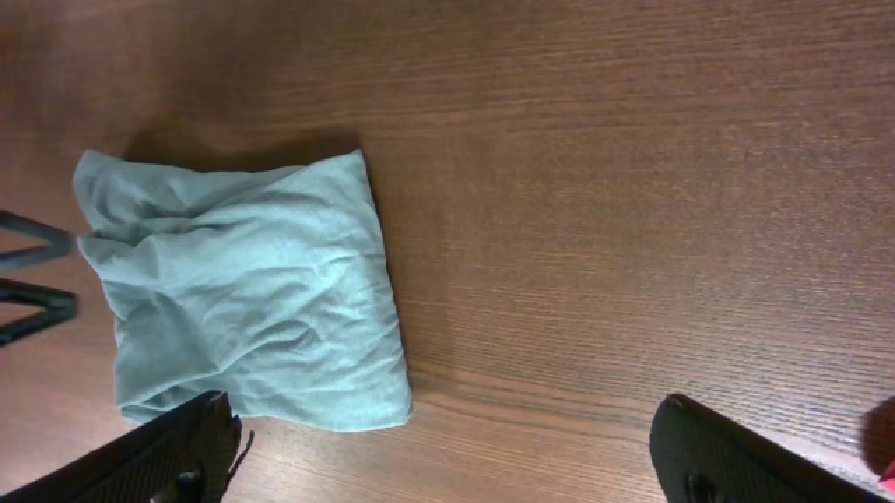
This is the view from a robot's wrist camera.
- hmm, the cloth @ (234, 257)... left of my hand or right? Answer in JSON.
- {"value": "left"}
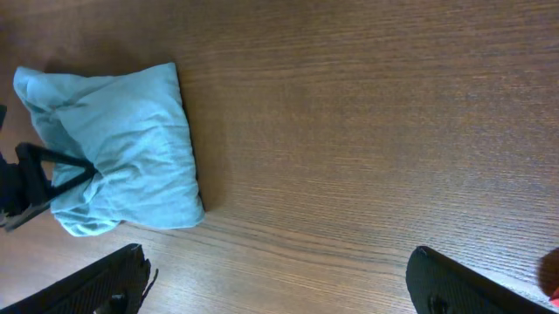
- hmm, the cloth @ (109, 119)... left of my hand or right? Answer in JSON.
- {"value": "left"}
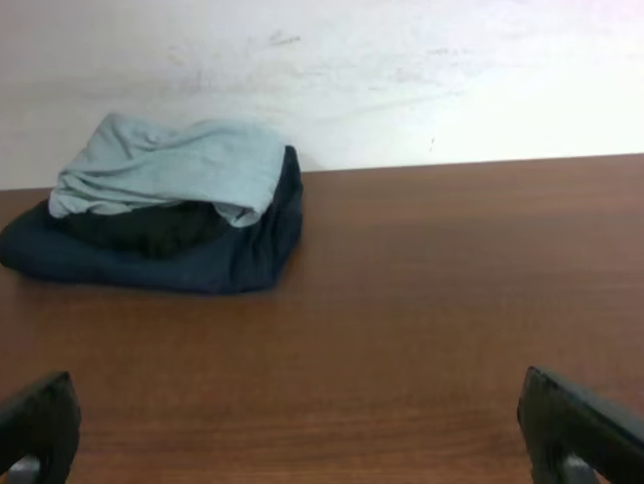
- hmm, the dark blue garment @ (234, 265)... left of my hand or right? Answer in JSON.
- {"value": "left"}
